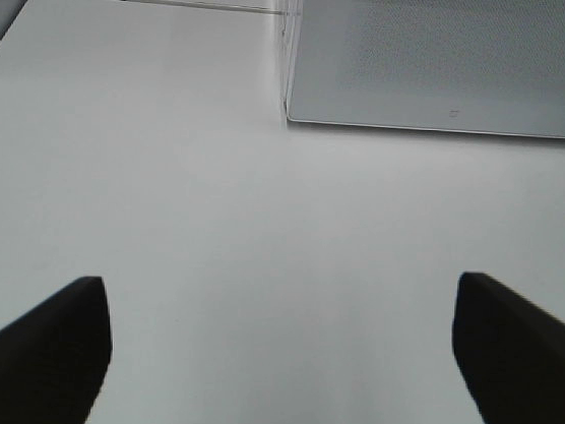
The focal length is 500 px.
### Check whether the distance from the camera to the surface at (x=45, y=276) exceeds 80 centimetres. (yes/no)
No.

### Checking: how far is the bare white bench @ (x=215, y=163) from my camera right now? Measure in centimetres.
46.7

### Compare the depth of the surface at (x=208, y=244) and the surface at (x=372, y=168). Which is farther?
surface at (x=372, y=168)

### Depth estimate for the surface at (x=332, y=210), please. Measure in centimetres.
44.0

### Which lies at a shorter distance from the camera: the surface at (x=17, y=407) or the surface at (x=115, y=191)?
surface at (x=17, y=407)

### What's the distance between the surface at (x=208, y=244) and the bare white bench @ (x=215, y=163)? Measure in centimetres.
9.1

